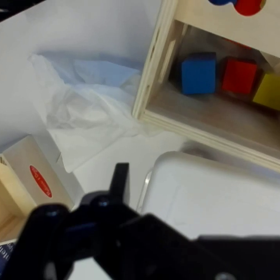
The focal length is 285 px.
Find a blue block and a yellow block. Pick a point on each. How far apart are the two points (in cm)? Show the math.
Blue block: at (198, 73), depth ≈ 26.1 cm
Yellow block: at (274, 91), depth ≈ 28.5 cm
Gap across the image ≈ 8.0 cm
Depth gap = 28.5 - 26.1 = 2.4 cm
Distance = √(gap across the image² + depth gap²) = √(8.0² + 2.4²) = 8.4 cm
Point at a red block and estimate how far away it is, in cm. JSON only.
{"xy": [239, 76], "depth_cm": 28.3}
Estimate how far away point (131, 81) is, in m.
0.310
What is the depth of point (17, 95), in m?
0.402
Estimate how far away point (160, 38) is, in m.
0.189
